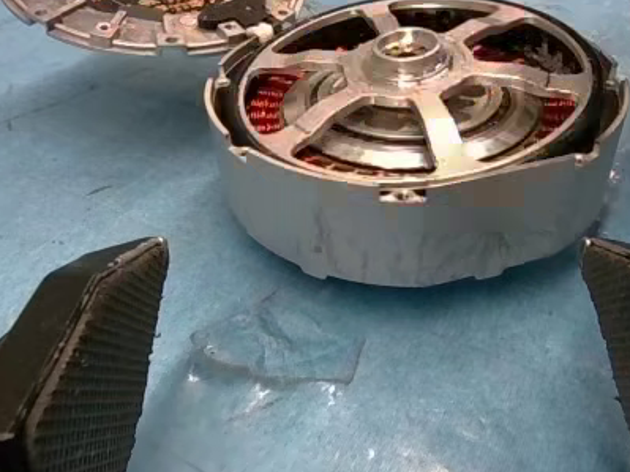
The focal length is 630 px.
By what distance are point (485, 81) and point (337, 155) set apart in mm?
37

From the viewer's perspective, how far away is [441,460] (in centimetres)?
10.6

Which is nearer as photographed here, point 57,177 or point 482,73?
point 482,73

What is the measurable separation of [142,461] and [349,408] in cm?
3.7

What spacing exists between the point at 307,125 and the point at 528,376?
0.215 feet

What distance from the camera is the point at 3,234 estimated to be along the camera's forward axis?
0.504 feet

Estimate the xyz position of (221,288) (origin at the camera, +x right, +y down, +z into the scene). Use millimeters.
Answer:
(-20, 11, 138)

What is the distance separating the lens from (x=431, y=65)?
0.436 feet

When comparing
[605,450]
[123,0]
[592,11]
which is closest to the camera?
[605,450]

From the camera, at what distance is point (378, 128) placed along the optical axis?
126 mm

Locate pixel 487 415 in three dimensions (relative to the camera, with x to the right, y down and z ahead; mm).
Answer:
(31, 32, 112)

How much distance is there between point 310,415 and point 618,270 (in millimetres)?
57

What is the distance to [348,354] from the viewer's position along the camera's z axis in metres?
0.12

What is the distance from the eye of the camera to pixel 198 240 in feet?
0.49

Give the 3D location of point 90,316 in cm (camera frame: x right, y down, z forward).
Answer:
(-2.6, 0.9, 7.4)

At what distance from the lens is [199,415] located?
11.3cm

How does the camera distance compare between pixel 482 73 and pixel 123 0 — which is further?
pixel 123 0

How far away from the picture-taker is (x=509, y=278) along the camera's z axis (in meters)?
0.14

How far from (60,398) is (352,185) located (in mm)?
64

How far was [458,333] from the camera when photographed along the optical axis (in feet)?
0.42

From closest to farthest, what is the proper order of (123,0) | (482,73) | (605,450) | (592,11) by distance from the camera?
(605,450)
(482,73)
(123,0)
(592,11)

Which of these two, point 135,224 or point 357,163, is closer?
point 357,163

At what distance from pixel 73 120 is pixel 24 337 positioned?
14.3 centimetres
